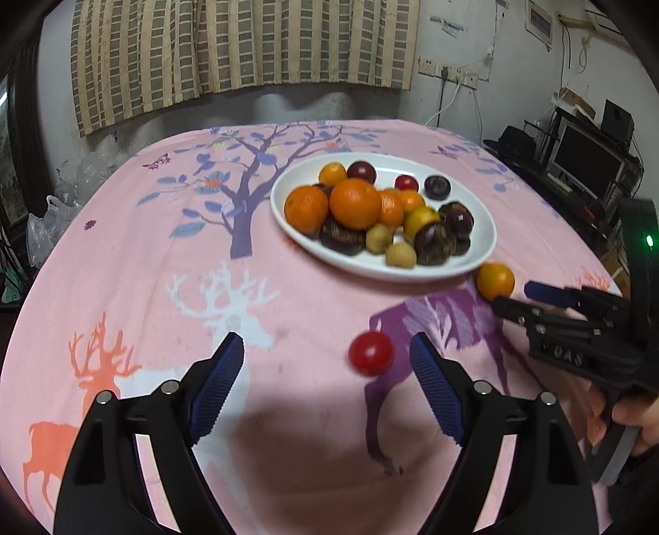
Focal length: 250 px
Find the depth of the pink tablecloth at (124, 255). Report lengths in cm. 22.2 centimetres
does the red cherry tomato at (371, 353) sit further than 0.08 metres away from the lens yep
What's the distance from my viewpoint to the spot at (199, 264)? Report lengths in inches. 8.9 inches
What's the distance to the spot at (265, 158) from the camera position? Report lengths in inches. 15.4 inches
